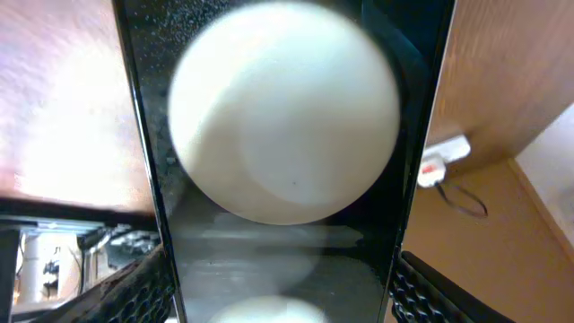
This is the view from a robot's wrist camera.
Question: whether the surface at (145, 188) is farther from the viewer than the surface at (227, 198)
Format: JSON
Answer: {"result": true}

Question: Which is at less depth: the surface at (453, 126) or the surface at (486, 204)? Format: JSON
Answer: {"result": "surface at (453, 126)"}

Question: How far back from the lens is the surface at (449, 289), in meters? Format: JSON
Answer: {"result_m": 0.068}

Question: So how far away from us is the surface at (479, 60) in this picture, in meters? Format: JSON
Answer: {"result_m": 0.314}

